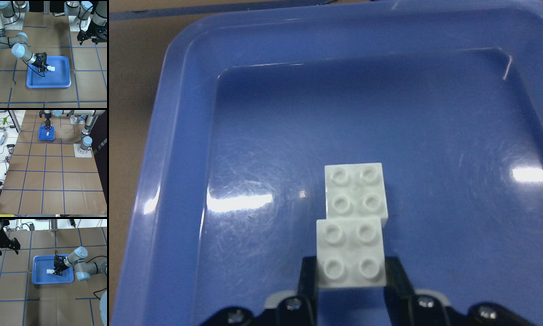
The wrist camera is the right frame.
what is distance of the white blocks at (355,214) to the camera
a. 0.23 meters
b. 0.16 meters
c. 0.32 meters
b
Is distance camera to the spot at pixel (231,279) smaller than 0.34 meters?
a. Yes
b. No
a
For this image, determine the depth of the spot at pixel (530,305).
a. 0.41 meters
b. 0.25 meters
c. 0.16 meters
c
Work out how far the spot at pixel (231,279) is from the white blocks at (355,214).
a. 0.08 meters
b. 0.12 meters
c. 0.18 meters
a
Tell me if the spot at pixel (483,52) is nearer to the camera than 0.4 meters.
a. No
b. Yes
b
